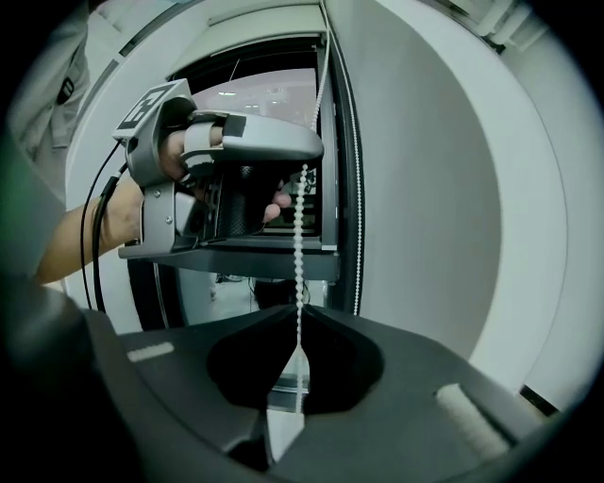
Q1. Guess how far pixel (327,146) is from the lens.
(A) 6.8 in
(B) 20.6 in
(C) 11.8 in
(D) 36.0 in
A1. (C) 11.8 in

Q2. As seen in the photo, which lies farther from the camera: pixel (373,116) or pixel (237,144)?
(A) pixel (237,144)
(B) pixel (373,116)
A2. (B) pixel (373,116)

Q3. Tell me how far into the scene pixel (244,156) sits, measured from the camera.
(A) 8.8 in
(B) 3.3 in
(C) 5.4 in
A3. (B) 3.3 in

